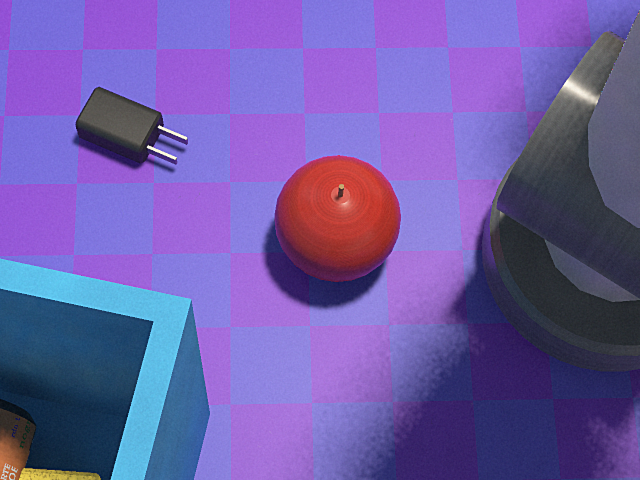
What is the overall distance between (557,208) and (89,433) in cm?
24.9

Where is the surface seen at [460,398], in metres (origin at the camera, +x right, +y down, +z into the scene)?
(0.070, 0.079, 0.668)

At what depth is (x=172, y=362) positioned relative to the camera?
494 mm

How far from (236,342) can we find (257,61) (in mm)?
160

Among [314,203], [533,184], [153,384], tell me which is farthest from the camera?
[314,203]

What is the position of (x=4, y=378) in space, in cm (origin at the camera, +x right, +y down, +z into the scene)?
(-14.8, 6.5, 63.3)

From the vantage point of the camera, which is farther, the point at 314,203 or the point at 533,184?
the point at 314,203

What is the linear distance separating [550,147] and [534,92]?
167 mm

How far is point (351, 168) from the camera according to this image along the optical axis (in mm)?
653

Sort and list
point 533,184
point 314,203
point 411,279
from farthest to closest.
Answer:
point 411,279 > point 314,203 > point 533,184

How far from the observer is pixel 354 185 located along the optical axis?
646 mm

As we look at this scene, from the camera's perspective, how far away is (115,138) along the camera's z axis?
0.695 metres

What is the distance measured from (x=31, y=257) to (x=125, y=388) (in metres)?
0.120

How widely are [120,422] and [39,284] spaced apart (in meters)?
0.168

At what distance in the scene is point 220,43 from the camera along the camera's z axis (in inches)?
29.05

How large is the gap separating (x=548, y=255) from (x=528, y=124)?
9.6 centimetres

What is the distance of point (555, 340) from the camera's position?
654 mm

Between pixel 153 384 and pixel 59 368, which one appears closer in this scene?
pixel 153 384

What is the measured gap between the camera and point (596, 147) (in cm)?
55.2

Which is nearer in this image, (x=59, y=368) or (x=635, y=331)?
(x=59, y=368)

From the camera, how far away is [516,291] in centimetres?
65.4

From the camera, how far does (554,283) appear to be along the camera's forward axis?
655mm

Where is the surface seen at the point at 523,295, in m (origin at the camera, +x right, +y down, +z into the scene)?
(0.099, 0.027, 0.652)
